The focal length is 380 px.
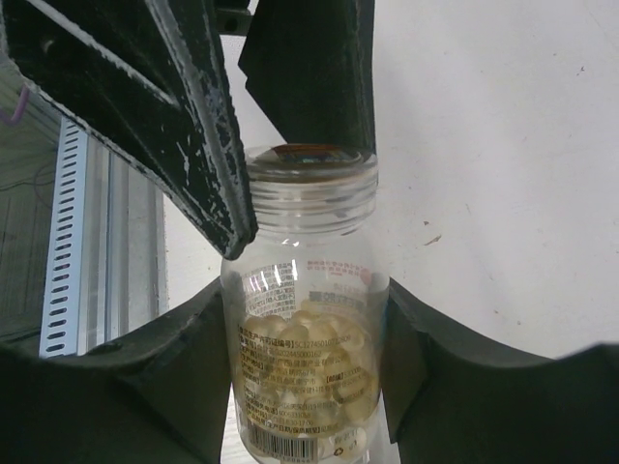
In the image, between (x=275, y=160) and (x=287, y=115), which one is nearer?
(x=275, y=160)

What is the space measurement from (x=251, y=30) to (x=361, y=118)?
0.056 meters

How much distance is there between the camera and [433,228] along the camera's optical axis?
31.0cm

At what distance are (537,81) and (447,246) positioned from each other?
185 mm

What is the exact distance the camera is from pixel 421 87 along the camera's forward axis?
36.3 cm

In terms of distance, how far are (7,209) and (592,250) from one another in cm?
119.0

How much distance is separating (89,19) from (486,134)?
1.064 feet

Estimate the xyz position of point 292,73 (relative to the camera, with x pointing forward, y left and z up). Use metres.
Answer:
(0.125, 0.006, 0.054)

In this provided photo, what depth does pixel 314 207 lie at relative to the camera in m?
0.093

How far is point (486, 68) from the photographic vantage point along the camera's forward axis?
0.358m

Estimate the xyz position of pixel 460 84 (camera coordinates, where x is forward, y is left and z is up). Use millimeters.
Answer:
(356, -143, 143)

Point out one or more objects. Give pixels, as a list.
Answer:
- small clear vial [308, 290]

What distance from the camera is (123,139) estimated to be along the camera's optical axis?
0.317ft

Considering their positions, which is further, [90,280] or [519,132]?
[90,280]

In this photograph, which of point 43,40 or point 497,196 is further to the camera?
point 497,196

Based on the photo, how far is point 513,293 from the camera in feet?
0.922

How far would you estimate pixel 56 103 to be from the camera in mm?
95

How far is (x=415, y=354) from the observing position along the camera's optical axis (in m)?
0.088
